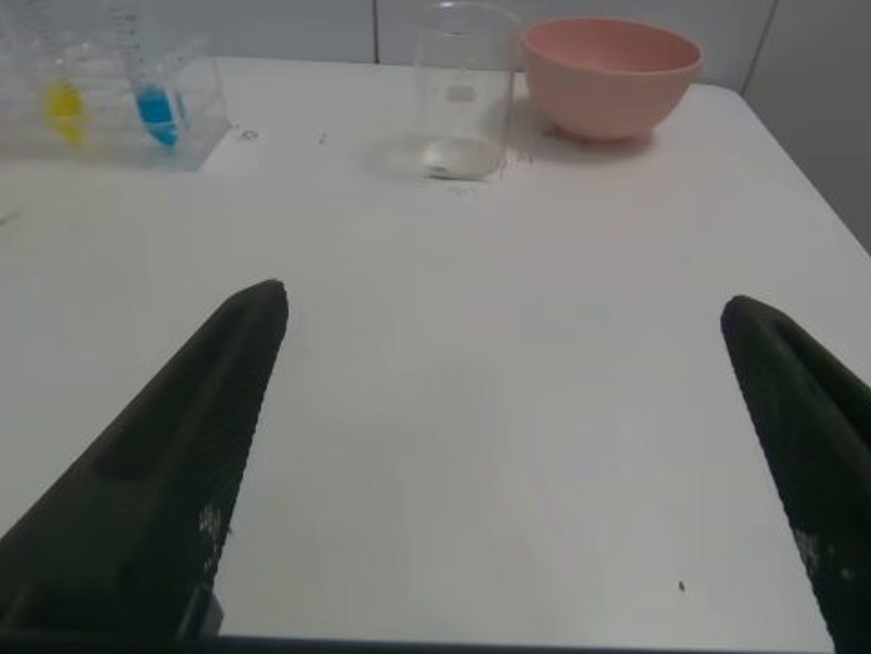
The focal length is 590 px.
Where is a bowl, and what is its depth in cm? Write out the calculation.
Pixel: (623, 97)
Edges: (527, 79), (692, 79)
Size in the image = 692 - 527 = 165 px
Actual size: about 12.6 cm
Distance from the camera = focal length * actual size / size in the image = 590 * 12.6 / 165 = 45.1 cm
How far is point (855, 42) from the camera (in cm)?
59.6
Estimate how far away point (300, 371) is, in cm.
29.6
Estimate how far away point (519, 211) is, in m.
0.419
